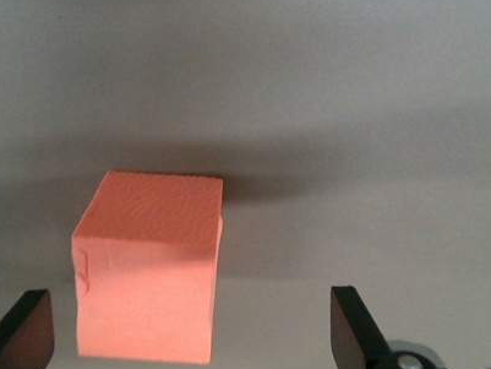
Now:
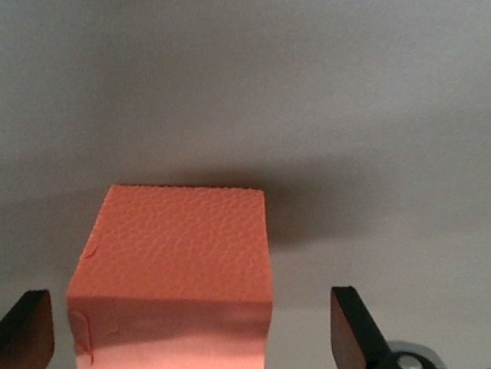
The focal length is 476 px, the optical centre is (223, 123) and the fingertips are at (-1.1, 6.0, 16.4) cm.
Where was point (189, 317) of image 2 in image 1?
[159, 257]
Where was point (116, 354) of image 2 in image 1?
[105, 284]
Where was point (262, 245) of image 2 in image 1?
[215, 214]
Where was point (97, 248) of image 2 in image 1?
[95, 210]
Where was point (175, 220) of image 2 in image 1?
[154, 195]
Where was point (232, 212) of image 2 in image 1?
[196, 192]
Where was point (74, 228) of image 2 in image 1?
[77, 200]
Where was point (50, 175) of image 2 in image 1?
[61, 160]
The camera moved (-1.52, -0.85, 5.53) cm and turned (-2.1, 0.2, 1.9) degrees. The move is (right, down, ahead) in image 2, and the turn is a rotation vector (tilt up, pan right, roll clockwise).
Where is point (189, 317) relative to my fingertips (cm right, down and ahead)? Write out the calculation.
Match in image 1: (159, 257)
Lens distortion: small
With the camera's turn undone = (159, 257) rotated by (2.1, -0.2, -1.9) degrees = (162, 240)
Parallax in y = 240 − 317 = -77 px
Pixels from centre = 240 − 123 = 117 px
Depth = (focal length × move down − pixels from centre × move ahead) / parallax = (476 × (-0.85) − 117 × 5.53) / (-77) = (-404.6 − 647.01) / (-77) = -1051.61 / (-77) = 13.7 cm
Right of the camera = (x − centre x) × depth / focal length = (189 − 223) × 13.7 / 476 = -1.0 cm
Down from the camera = (y − centre y) × depth / focal length = (317 − 123) × 13.7 / 476 = 5.6 cm
Offset = (right, down, depth) − fingertips = (-1.0, 5.6, 13.7) − (-1.1, 6.0, 16.4) = (0.1, -0.4, -2.7) cm
Between the fingers? maybe
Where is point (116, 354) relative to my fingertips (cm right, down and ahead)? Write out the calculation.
Match in image 1: (105, 284)
Lens distortion: small
With the camera's turn undone = (105, 284) rotated by (2.1, -0.2, -1.9) degrees = (110, 269)
Parallax in y = 269 − 354 = -85 px
Pixels from centre = 269 − 123 = 146 px
Depth = (focal length × move down − pixels from centre × move ahead) / parallax = (476 × (-0.85) − 146 × 5.53) / (-85) = (-404.6 − 807.38) / (-85) = -1211.98 / (-85) = 14.3 cm
Right of the camera = (x − centre x) × depth / focal length = (116 − 223) × 14.3 / 476 = -3.2 cm
Down from the camera = (y − centre y) × depth / focal length = (354 − 123) × 14.3 / 476 = 6.9 cm
Offset = (right, down, depth) − fingertips = (-3.2, 6.9, 14.3) − (-1.1, 6.0, 16.4) = (-2.1, 0.9, -2.1) cm
Between the fingers? maybe
